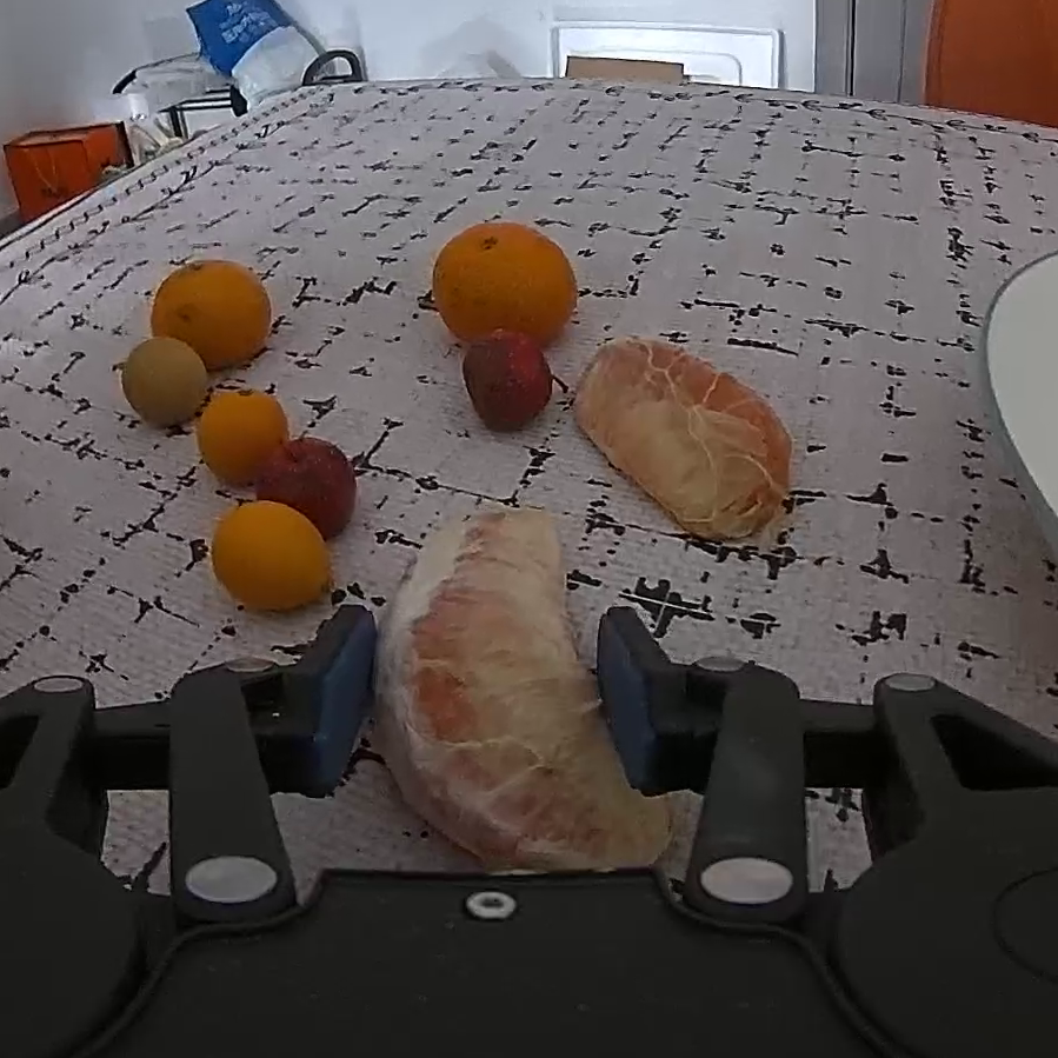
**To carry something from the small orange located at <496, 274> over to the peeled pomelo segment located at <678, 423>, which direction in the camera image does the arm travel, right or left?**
right

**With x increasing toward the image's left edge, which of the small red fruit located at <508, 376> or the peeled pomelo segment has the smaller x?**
the peeled pomelo segment

